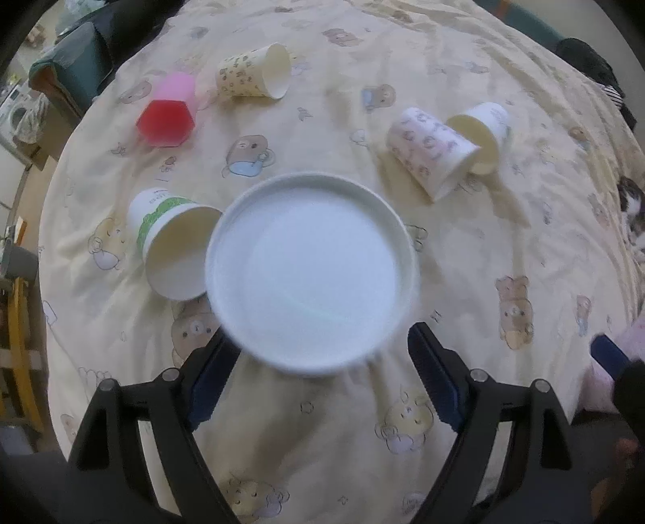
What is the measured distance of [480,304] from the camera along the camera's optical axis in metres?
0.18

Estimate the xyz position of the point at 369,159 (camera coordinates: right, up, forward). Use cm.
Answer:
(4.3, 9.4, 22.0)

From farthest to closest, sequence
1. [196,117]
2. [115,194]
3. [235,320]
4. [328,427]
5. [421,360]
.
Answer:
[196,117], [115,194], [328,427], [421,360], [235,320]

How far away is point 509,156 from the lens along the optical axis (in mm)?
228

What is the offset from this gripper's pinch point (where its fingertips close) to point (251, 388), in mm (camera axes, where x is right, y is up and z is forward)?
(-52, -59, 26)

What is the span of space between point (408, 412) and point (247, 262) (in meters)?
0.17

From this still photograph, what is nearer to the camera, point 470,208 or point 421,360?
point 421,360

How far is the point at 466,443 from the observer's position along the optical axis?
42mm

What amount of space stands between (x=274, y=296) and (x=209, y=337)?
13.9 cm

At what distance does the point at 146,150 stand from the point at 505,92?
0.55 metres

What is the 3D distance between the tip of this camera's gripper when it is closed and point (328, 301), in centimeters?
7.2

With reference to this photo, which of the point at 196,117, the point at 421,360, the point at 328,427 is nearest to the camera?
the point at 421,360

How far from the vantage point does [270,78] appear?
20.8 centimetres

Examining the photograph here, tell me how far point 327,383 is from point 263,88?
0.28 metres

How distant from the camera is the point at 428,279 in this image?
19.1cm

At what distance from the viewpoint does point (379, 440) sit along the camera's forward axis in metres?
0.15

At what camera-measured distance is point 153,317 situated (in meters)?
0.17

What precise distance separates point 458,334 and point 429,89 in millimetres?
290

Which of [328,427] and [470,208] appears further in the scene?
[470,208]

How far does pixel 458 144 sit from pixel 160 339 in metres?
0.29

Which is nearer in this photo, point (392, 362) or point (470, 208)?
point (392, 362)

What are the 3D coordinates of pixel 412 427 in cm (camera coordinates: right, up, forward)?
(6.8, -12.9, 15.0)

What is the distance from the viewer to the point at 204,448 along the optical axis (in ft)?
0.42

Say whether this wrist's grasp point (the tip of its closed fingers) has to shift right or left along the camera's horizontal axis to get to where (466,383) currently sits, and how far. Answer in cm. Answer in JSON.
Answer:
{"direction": "right", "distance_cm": 4.8}

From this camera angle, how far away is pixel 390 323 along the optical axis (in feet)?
0.20

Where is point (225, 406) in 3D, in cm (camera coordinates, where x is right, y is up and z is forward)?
(-7.2, -10.9, 14.8)

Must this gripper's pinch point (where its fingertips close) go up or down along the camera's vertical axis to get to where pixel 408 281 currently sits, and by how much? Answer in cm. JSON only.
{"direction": "up", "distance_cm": 2.8}
